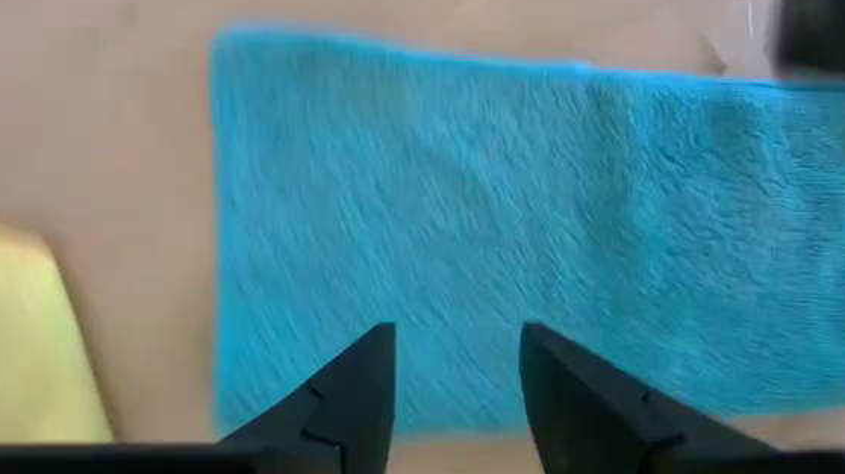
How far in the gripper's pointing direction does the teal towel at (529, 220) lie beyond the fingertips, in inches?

3.8 inches forward.

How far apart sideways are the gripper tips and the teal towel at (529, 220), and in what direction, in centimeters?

Just about 3.8 centimeters right.

